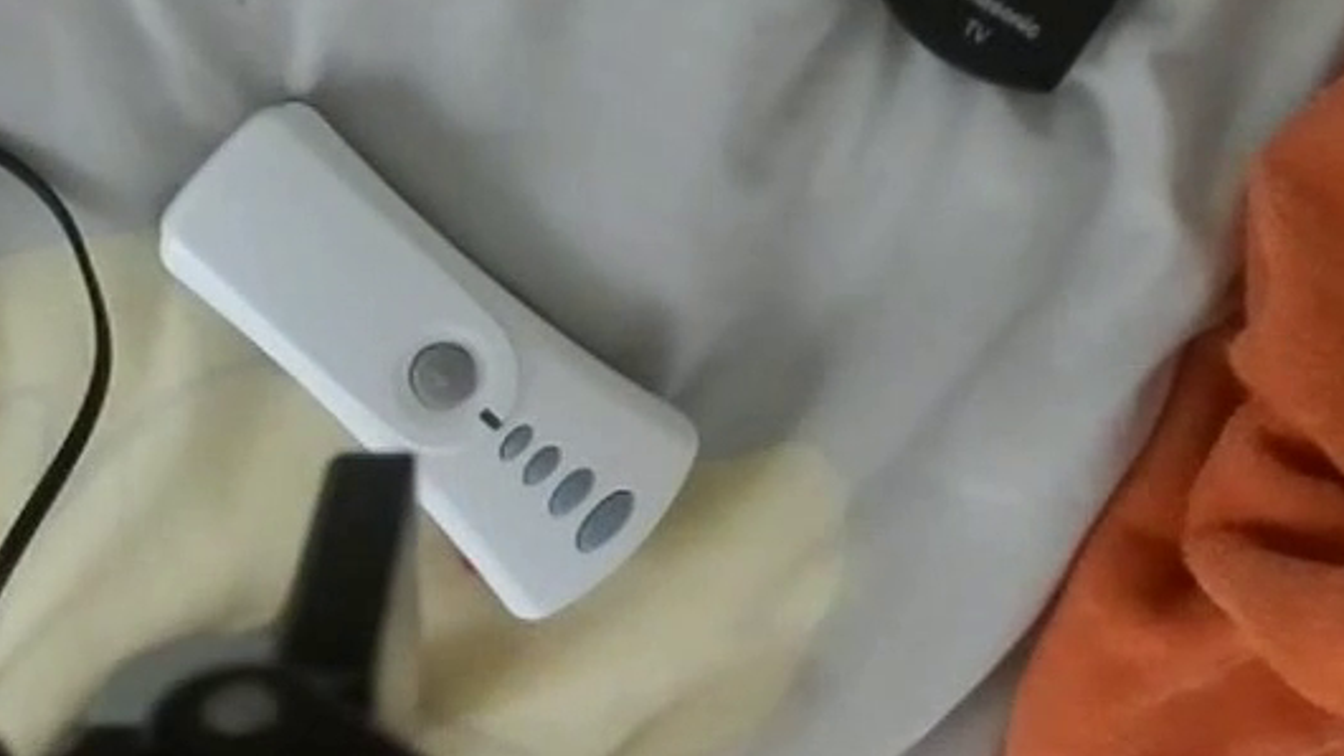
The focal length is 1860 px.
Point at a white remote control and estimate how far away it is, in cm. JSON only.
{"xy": [455, 381], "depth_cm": 41.3}
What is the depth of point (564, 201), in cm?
42.9
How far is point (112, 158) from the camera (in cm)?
41.6
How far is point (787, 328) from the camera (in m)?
0.45
